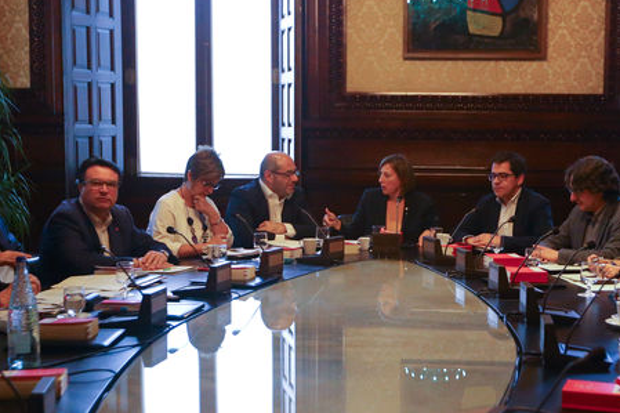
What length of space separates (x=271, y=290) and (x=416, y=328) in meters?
1.01

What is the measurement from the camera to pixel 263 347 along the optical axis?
303cm

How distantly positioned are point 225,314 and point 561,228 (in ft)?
8.08

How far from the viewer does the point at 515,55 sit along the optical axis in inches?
272

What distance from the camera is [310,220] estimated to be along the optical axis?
615cm

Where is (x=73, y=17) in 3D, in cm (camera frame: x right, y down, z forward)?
(-178, -143, 720)

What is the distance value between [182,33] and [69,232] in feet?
12.7

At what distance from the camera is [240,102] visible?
7.98 metres

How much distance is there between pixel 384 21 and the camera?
7045 millimetres

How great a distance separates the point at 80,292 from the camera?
3.29 metres

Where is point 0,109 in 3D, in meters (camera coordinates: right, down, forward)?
(-2.20, -0.69, 6.82)

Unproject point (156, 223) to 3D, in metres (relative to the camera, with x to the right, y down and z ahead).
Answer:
(-0.87, 0.10, 5.35)

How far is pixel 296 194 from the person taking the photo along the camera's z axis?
6.12m

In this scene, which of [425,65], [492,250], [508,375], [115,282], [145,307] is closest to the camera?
[508,375]

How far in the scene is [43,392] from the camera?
6.59 feet

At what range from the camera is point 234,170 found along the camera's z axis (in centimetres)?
798

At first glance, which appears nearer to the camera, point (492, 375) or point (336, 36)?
point (492, 375)

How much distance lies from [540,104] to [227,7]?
9.25ft

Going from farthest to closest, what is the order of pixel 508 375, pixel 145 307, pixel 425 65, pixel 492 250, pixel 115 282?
pixel 425 65, pixel 492 250, pixel 115 282, pixel 145 307, pixel 508 375

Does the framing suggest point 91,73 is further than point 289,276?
Yes

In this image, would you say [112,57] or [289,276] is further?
[112,57]

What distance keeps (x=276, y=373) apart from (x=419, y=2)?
4.84 m

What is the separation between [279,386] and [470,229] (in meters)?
3.47
